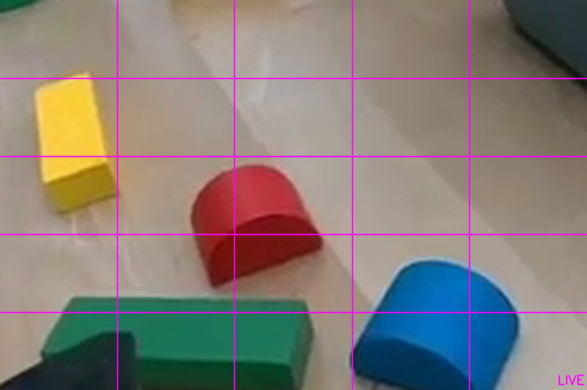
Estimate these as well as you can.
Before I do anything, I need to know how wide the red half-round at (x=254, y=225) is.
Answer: 1.4 in.
